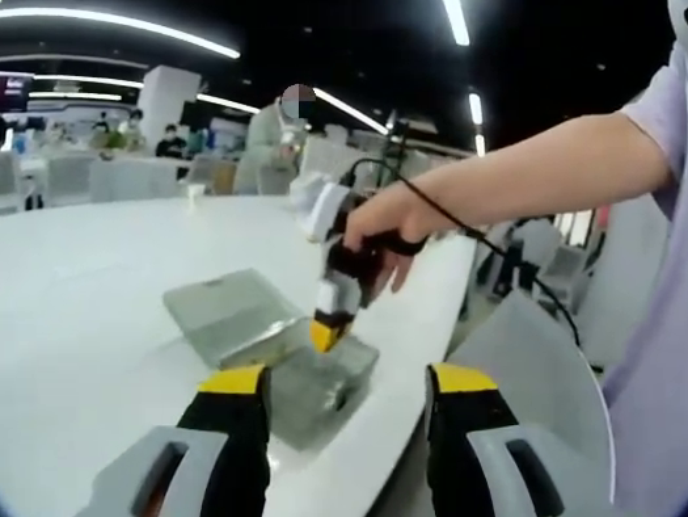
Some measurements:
| depth to point 372,375 | 14.3 in |
| farther from viewpoint point 202,436 vs point 422,417 | point 422,417 |
| more distant of point 404,312 / point 300,466 | point 404,312 |
| lens-to-point 355,400 distance | 12.2 in |
| lens-to-point 191,143 distance | 132.8 in |
| distance between point 202,436 and point 372,375 | 13.2 in |
